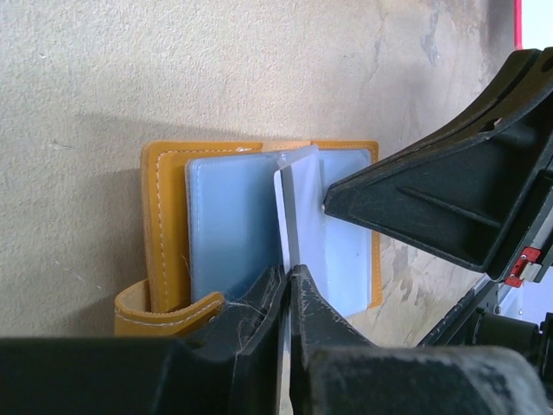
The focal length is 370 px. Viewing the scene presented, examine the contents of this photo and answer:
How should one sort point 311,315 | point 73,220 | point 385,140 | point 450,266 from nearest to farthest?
point 311,315 → point 73,220 → point 385,140 → point 450,266

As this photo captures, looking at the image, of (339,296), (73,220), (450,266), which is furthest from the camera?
(450,266)

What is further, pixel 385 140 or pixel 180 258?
pixel 385 140

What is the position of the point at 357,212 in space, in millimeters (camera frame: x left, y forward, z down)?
(-38, 172, 2)

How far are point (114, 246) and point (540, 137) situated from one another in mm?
165

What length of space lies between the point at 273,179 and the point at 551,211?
11.3 centimetres

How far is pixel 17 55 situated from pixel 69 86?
0.013 metres

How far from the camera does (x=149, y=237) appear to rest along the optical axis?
117mm

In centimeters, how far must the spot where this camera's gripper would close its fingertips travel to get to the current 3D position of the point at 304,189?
3.6

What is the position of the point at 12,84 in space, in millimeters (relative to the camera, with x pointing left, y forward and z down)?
(68, 102, -32)

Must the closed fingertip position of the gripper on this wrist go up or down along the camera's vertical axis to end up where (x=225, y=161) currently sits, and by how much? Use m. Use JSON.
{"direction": "up", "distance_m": 0.042}

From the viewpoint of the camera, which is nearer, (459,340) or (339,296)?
(339,296)

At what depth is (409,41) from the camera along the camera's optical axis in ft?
0.833

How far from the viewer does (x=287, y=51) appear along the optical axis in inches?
6.75

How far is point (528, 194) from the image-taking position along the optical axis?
0.480 ft

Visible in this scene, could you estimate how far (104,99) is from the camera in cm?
11.8

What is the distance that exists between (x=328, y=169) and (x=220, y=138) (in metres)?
0.059

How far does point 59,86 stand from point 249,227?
0.071m

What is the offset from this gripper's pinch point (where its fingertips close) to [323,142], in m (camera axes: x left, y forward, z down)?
(-0.020, 0.044, -0.060)

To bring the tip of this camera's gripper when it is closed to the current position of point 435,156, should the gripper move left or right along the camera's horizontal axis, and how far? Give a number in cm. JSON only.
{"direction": "right", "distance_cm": 6.3}

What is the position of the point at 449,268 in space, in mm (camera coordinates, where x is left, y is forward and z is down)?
(-171, 351, 60)

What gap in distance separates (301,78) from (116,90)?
9.0 centimetres

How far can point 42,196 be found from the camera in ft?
0.356

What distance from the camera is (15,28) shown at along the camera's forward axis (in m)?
0.101

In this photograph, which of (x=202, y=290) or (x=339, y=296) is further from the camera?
(x=339, y=296)

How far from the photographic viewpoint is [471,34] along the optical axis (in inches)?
13.43

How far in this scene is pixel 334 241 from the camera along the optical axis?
18.5 centimetres
